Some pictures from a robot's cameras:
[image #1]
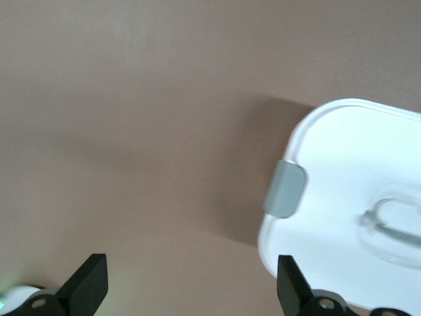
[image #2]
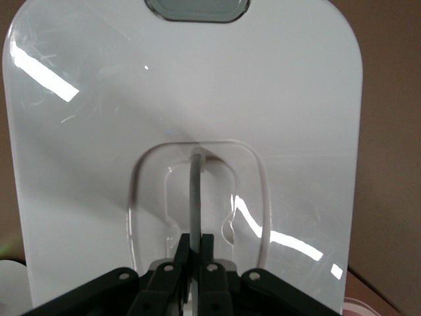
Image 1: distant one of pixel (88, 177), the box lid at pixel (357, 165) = pixel (88, 177)
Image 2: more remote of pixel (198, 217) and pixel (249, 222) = pixel (249, 222)
